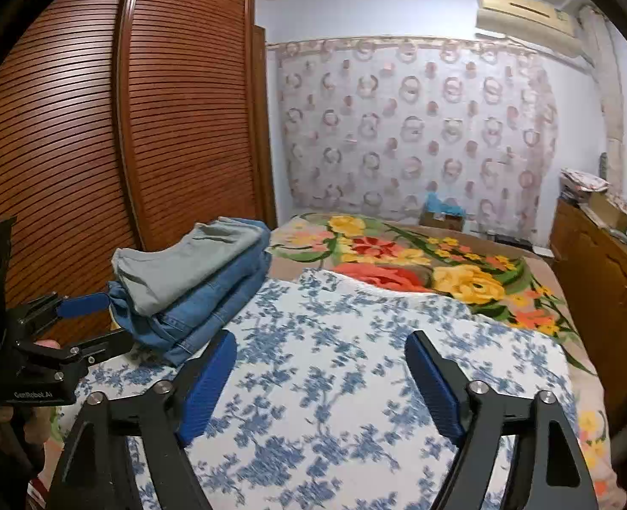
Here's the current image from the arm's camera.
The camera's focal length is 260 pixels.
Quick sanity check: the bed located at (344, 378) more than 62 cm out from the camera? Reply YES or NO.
NO

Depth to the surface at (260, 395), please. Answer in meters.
0.274

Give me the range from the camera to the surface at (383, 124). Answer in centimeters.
177.3

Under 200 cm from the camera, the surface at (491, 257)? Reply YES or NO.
YES

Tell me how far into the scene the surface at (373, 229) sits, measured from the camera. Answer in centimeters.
134.8

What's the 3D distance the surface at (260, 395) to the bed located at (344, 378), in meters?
0.102

